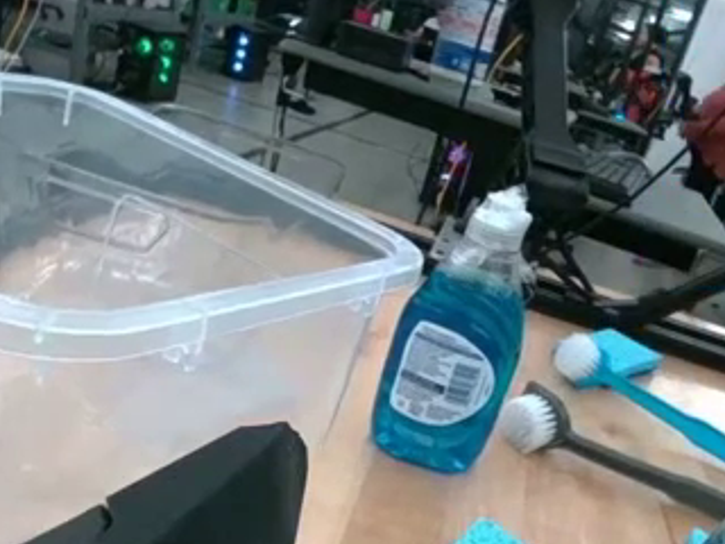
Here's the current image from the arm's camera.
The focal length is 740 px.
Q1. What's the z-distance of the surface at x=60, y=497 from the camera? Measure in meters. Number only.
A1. 0.226

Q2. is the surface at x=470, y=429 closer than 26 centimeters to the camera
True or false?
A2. false

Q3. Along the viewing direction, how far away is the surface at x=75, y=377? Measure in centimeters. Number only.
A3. 20.2

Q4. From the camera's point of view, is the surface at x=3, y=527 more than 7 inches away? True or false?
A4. true

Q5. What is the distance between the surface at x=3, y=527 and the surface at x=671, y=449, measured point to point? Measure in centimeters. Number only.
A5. 45.6

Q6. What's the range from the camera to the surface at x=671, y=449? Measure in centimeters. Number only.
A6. 52.3

